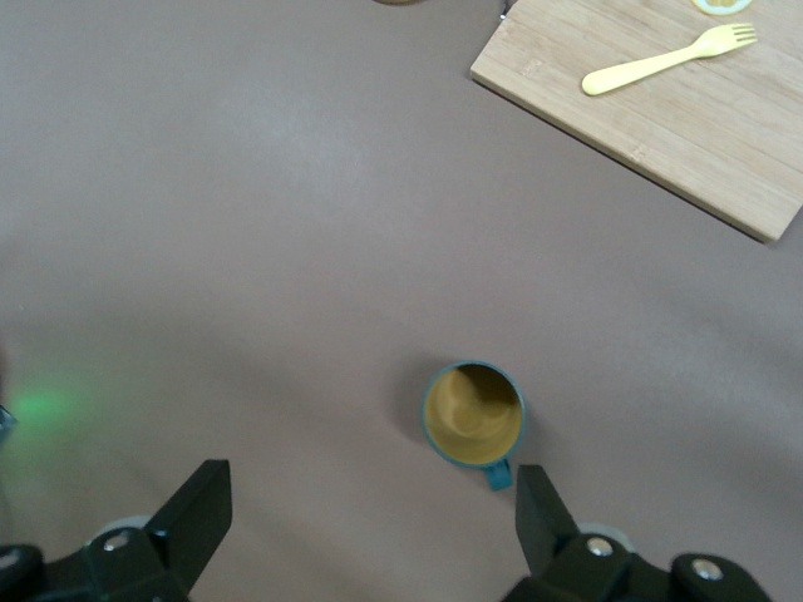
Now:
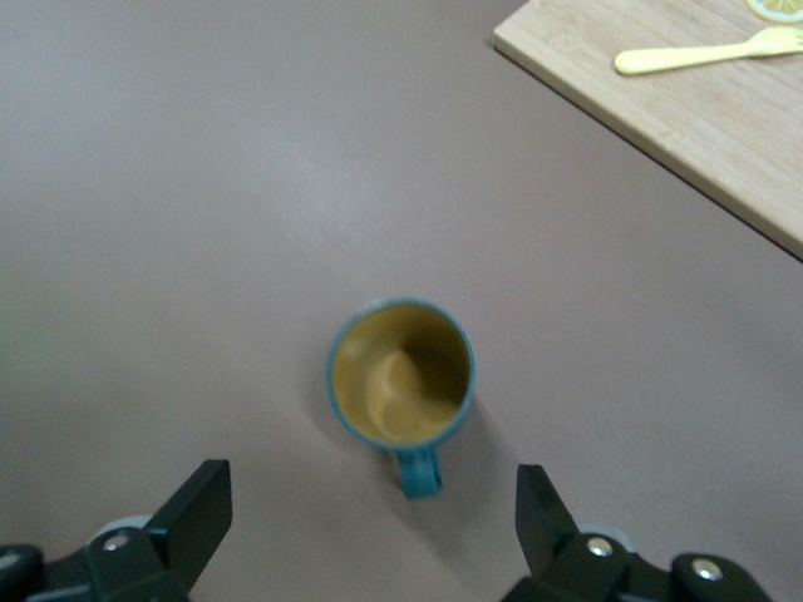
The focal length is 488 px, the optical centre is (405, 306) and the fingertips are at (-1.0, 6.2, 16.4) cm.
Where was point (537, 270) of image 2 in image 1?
[546, 283]
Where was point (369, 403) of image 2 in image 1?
[443, 414]
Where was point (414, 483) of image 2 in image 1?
[497, 482]
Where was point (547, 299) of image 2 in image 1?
[559, 306]
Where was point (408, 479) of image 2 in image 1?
[492, 480]
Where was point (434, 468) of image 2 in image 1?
[508, 470]
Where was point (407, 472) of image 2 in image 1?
[490, 476]
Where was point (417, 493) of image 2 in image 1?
[500, 487]
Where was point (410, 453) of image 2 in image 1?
[491, 466]
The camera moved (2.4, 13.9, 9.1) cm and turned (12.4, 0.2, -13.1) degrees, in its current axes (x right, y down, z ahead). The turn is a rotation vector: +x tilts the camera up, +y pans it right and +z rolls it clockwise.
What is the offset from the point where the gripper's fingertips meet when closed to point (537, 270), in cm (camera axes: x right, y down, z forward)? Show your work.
Same point in image 1: (546, 283)
Lens distortion: small
With the camera's turn undone = (546, 283) rotated by (-12.4, -0.2, 13.1) degrees = (536, 422)
Disparity in y = 422 − 270 = 152 px
Pixels from centre = 422 − 306 = 116 px
Depth = (focal length × move down − pixels from centre × move ahead) / disparity = (488 × 13.9 − 116 × 9.1) / 152 = (6783.2 − 1055.6) / 152 = 5727.6 / 152 = 37.7 cm
Right of the camera = (x − centre x) × depth / focal length = (537 − 405) × 37.7 / 488 = 10.2 cm
Down from the camera = (y − centre y) × depth / focal length = (270 − 306) × 37.7 / 488 = -2.8 cm
Offset = (right, down, depth) − fingertips = (10.2, -2.8, 37.7) − (-1.0, 6.2, 16.4) = (11.2, -9.0, 21.3) cm
Between the fingers? no
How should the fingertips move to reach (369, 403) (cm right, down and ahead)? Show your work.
Same point in image 1: (443, 414)
Lens distortion: small
With the camera's turn undone = (443, 414) rotated by (-12.4, -0.2, 13.1) degrees = (404, 538)
Disparity in y = 538 − 403 = 135 px
Pixels from centre = 538 − 306 = 232 px
Depth = (focal length × move down − pixels from centre × move ahead) / disparity = (488 × 13.9 − 232 × 9.1) / 135 = (6783.2 − 2111.2) / 135 = 4672 / 135 = 34.6 cm
Right of the camera = (x − centre x) × depth / focal length = (369 − 405) × 34.6 / 488 = -2.6 cm
Down from the camera = (y − centre y) × depth / focal length = (403 − 306) × 34.6 / 488 = 6.9 cm
Offset = (right, down, depth) − fingertips = (-2.6, 6.9, 34.6) − (-1.0, 6.2, 16.4) = (-1.6, 0.7, 18.2) cm
Between the fingers? no
